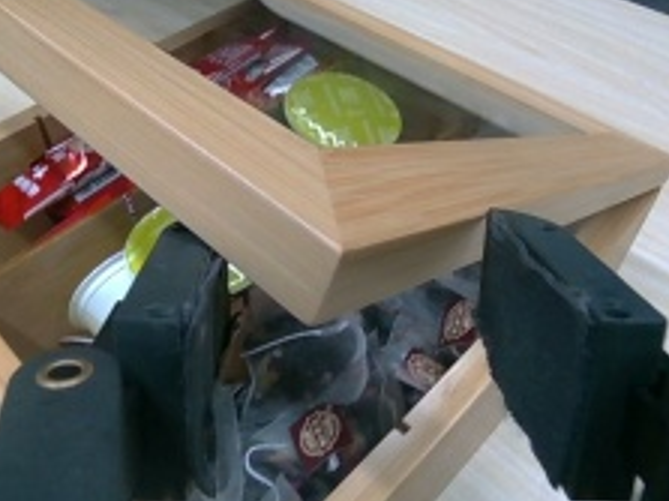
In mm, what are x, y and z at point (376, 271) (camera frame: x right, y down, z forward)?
(5, 3, 87)

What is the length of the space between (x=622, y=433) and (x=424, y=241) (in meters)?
0.034

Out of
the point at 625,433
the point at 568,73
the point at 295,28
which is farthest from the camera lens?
the point at 568,73

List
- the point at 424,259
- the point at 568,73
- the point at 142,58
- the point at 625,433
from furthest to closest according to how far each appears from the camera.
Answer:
the point at 568,73 > the point at 142,58 > the point at 424,259 > the point at 625,433

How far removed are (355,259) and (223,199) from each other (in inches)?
0.78

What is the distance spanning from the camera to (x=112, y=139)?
0.098m

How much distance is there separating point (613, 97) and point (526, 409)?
0.392 meters

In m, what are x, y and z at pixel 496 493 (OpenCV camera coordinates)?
(0.061, 0.093, 0.258)

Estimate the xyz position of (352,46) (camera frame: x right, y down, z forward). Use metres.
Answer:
(0.008, -0.097, 0.307)

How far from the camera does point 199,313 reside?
7.5cm

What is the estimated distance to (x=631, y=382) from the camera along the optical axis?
2.84 inches

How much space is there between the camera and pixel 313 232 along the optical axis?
7.9cm

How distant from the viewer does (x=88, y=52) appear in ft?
0.360

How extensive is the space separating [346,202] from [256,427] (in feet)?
0.521

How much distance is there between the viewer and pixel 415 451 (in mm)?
189

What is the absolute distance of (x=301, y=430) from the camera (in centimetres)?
22.0

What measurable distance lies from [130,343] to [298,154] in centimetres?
4.0

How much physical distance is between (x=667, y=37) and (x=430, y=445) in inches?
16.32

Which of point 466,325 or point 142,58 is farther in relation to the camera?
point 466,325

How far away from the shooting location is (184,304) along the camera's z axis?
0.072 metres

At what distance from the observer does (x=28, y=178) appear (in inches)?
9.93

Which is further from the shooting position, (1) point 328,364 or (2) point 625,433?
(1) point 328,364

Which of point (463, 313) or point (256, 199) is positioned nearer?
point (256, 199)
